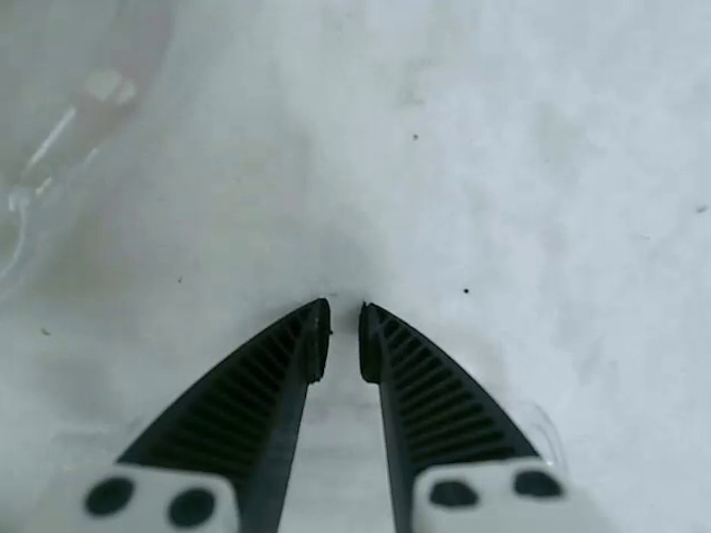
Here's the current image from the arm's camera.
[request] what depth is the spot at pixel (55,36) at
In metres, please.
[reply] 0.12 m
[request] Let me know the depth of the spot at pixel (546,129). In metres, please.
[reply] 0.13 m
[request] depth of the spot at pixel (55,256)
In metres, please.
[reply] 0.14 m
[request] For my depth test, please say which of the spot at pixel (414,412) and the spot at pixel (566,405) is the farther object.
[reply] the spot at pixel (566,405)
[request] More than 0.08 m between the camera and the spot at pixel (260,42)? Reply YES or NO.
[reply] YES
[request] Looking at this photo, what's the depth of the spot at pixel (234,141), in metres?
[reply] 0.13 m
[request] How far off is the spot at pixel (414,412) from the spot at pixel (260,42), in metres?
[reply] 0.09 m
